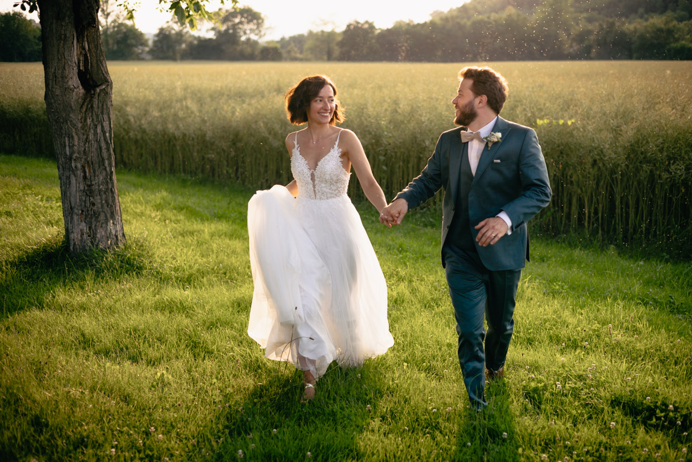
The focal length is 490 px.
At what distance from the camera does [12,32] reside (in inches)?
324

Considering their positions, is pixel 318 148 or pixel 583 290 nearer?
pixel 318 148

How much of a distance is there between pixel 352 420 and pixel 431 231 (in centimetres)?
572

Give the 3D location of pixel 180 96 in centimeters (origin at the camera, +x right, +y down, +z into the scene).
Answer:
(-538, -438, 1587)

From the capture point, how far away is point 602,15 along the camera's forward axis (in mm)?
13016

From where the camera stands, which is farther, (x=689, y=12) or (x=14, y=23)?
(x=689, y=12)

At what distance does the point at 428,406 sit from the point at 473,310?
770mm

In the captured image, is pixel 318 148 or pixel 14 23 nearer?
pixel 318 148

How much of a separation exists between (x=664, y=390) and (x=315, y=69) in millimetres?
29856

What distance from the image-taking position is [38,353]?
407cm

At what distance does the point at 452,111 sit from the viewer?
10.2 meters

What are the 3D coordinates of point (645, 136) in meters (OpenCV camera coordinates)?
(4.66, -1.47, 7.59)

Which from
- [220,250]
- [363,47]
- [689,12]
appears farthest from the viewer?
[363,47]

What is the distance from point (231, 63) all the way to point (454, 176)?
44.4 meters

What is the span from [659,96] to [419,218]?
5.10 meters

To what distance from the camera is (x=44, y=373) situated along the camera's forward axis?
12.5 feet

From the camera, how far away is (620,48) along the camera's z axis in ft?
42.0

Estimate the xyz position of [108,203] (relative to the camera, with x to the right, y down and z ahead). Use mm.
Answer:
(-3001, -346, 6148)

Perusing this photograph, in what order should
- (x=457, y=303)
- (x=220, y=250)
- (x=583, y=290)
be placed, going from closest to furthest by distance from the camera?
(x=457, y=303) → (x=583, y=290) → (x=220, y=250)

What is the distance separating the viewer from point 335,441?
309 centimetres

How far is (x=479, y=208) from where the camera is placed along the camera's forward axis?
3.35 m

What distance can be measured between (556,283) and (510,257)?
312 cm

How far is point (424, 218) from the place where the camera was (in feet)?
30.6
